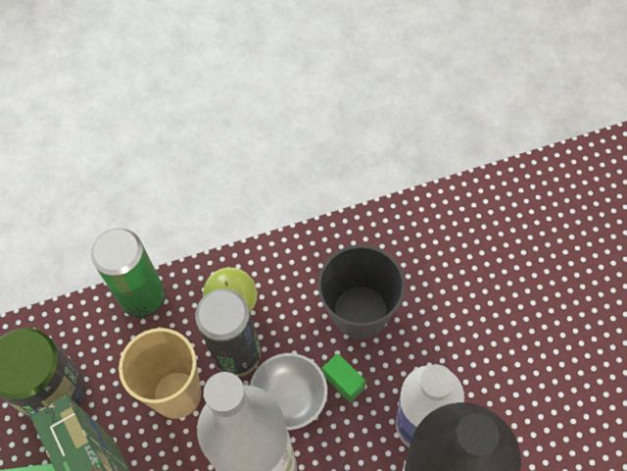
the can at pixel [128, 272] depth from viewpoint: 895 millimeters
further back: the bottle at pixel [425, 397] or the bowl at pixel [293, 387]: the bowl
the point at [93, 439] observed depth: 807 millimeters
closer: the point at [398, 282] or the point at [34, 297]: the point at [398, 282]
